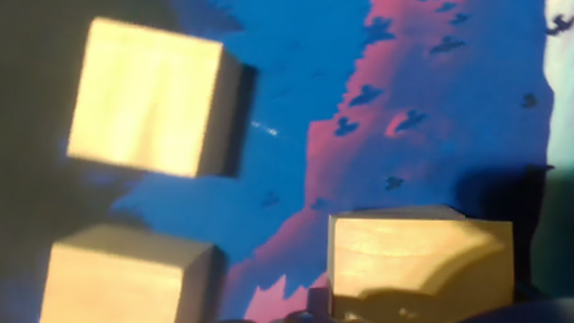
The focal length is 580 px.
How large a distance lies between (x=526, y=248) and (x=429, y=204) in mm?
56

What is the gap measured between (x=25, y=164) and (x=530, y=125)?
0.27 meters

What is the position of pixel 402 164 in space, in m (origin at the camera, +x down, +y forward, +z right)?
(0.001, 0.310, 0.062)

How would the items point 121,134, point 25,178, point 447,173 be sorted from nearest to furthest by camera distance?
point 121,134
point 447,173
point 25,178

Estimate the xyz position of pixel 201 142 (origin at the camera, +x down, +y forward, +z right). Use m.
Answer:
(-0.009, 0.263, -0.038)

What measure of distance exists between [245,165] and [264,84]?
4.5cm

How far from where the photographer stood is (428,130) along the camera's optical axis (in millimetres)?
309

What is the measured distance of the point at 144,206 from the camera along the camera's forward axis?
32.4cm

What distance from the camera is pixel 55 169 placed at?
1.076ft

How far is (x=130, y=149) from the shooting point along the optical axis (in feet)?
0.87

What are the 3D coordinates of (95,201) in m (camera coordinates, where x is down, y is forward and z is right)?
(0.022, 0.326, -0.104)

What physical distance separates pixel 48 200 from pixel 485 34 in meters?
0.25

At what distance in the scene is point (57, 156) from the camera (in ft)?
1.07

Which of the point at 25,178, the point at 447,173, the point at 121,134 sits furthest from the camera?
the point at 25,178

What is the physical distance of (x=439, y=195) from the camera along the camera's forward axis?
0.31 metres

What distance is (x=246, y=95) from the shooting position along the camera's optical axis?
318 millimetres

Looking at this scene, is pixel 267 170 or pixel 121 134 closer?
pixel 121 134

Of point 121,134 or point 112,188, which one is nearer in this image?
point 121,134

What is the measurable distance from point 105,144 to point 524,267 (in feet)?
0.72

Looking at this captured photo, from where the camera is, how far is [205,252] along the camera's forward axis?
30.4 centimetres

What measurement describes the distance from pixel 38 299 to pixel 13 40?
14.1cm

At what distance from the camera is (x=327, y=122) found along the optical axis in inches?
12.35
